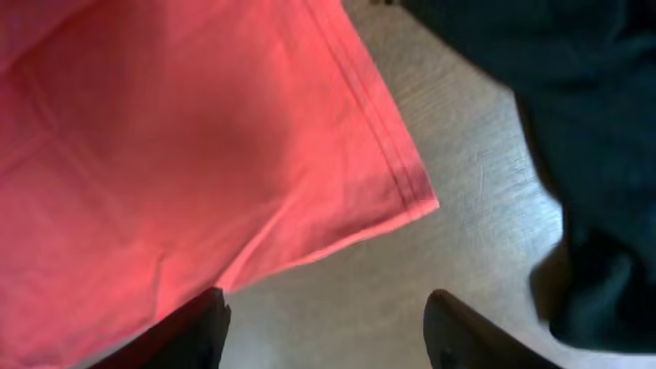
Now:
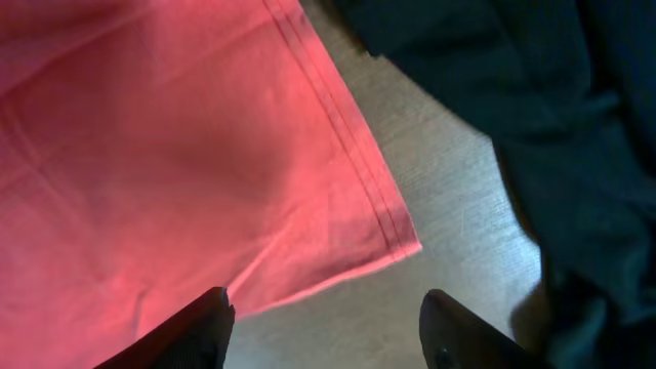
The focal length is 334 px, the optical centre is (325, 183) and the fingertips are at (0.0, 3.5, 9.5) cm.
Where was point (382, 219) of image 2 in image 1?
[398, 178]
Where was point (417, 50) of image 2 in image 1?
out of view
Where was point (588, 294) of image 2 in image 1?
[612, 251]
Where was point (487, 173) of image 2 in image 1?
[508, 128]
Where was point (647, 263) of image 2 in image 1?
out of view
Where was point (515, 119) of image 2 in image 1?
[539, 68]
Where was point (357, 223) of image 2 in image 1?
[372, 182]
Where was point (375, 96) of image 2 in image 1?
[391, 49]
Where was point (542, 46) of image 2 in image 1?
out of view
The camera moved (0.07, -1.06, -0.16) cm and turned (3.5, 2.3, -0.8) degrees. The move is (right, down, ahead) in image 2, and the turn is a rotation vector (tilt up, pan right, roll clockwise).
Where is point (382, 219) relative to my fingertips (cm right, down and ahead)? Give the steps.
Same point in image 1: (398, 178)
Lens distortion: small
Corrected for the turn = (398, 178) rotated by (-3.5, -2.3, 0.8) degrees = (384, 199)
Parallax in y = 199 - 219 = -20 px
Pixels from centre = 199 - 183 = 16 px
Depth = (focal length · move down - pixels from centre · move ahead) / parallax = (334 · (-1.06) - 16 · (-0.16)) / (-20) = (-354.04 - (-2.56)) / (-20) = -351.48 / (-20) = 17.6 cm
Right of the camera = (x - centre x) · depth / focal length = (382 - 325) · 17.6 / 334 = 3.0 cm
Down from the camera = (y - centre y) · depth / focal length = (219 - 183) · 17.6 / 334 = 1.9 cm
Offset = (right, down, depth) - fingertips = (3.0, 1.9, 17.6) - (0.0, 3.5, 9.5) = (3.0, -1.6, 8.1) cm
Would closing now pinch that exact spot? no
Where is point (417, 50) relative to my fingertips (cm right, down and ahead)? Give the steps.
Same point in image 1: out of view, so can't triangulate
Depth by eye ≈ 14.8 cm
Right of the camera = (x - centre x) · depth / focal length = (417 - 325) · 14.8 / 334 = 4.1 cm
Down from the camera = (y - centre y) · depth / focal length = (50 - 183) · 14.8 / 334 = -5.9 cm
Offset = (right, down, depth) - fingertips = (4.1, -5.9, 14.8) - (0.0, 3.5, 9.5) = (4.1, -9.4, 5.3) cm
Would closing now pinch that exact spot? no
